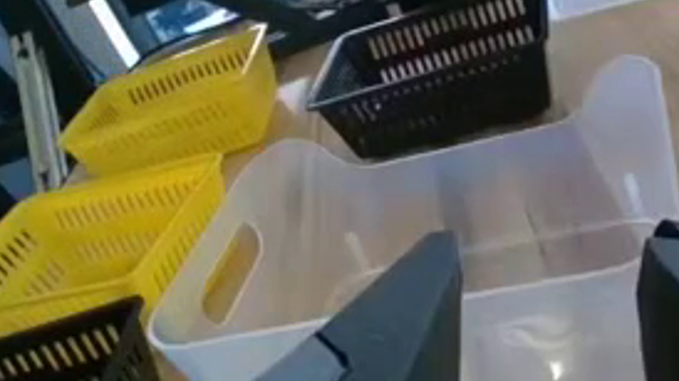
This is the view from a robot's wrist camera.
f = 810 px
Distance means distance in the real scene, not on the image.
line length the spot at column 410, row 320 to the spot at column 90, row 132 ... 24.4in.
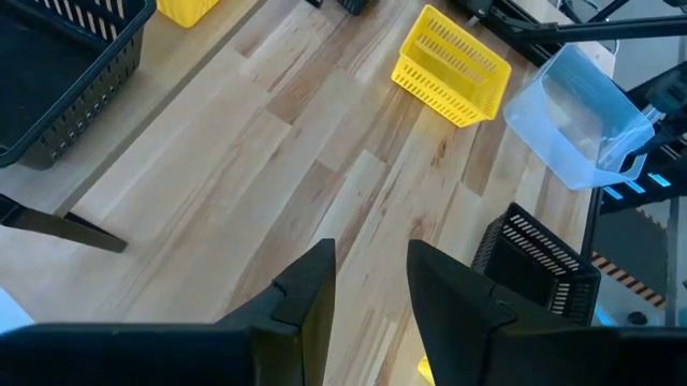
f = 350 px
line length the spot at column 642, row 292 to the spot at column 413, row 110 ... 77.1in.
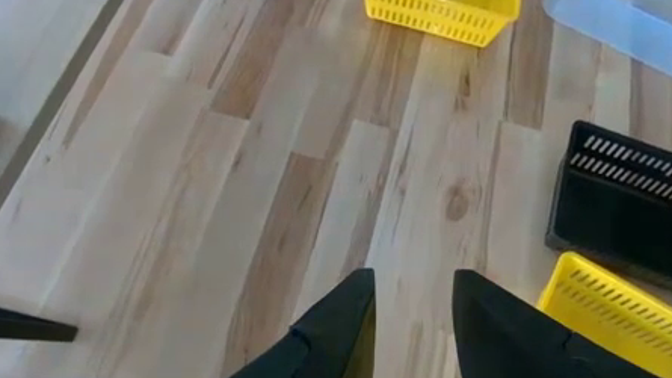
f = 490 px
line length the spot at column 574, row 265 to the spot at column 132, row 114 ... 15.4in.
